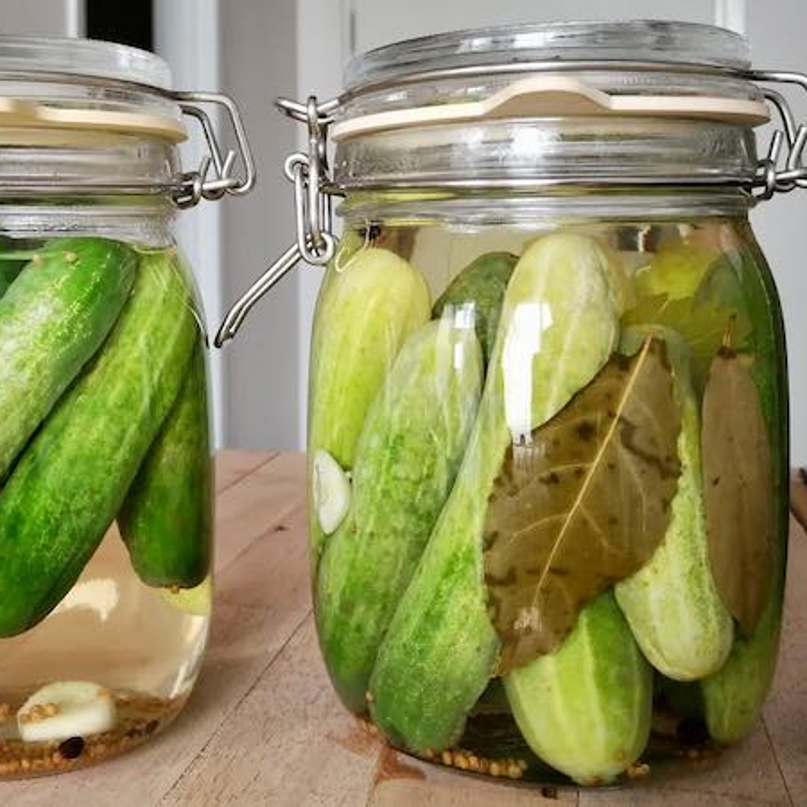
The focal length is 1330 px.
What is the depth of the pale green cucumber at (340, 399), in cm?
48.2
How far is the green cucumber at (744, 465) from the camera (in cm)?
47.1
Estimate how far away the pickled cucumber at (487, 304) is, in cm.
44.9
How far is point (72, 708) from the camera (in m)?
0.49
